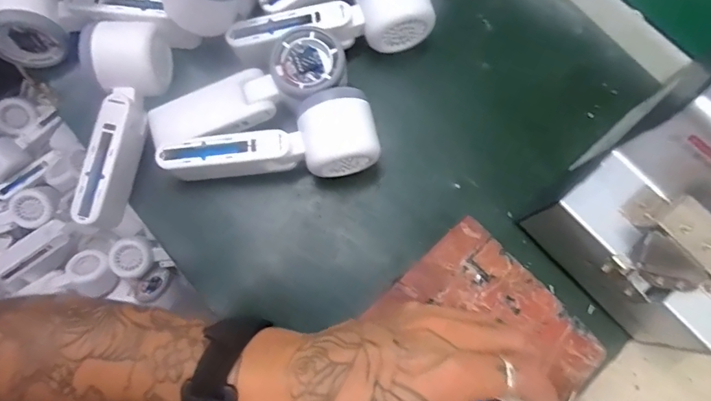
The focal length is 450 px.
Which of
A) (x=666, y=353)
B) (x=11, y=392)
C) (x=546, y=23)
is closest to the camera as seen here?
(x=11, y=392)

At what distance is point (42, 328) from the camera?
0.27 metres

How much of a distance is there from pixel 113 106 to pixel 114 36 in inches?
2.23

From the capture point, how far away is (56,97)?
0.39 m

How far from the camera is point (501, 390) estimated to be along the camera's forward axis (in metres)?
0.23

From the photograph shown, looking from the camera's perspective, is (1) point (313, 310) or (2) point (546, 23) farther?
(2) point (546, 23)

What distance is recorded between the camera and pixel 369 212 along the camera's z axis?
14.73 inches

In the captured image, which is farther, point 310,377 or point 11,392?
point 11,392

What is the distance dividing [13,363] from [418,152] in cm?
31.3

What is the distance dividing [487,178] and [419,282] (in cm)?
11.6

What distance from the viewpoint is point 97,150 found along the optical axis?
1.110 feet

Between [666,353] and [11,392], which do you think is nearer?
[11,392]

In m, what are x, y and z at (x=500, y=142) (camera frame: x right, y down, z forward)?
(0.121, -0.049, 0.388)

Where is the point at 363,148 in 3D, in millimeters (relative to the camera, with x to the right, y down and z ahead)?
(5, -38, 339)

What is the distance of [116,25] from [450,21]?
10.93 inches

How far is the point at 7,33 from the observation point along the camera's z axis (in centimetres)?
34.2

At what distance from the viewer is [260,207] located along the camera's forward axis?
0.37 metres

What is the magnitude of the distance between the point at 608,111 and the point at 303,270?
0.937 feet

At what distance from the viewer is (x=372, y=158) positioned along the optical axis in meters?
0.35

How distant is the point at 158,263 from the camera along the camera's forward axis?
0.64 meters

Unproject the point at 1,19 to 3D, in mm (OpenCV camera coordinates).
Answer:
(-269, -137, 335)

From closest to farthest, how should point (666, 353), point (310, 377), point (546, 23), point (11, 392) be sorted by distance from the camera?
point (310, 377) < point (11, 392) < point (666, 353) < point (546, 23)

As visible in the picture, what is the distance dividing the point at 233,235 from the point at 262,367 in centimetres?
14.9
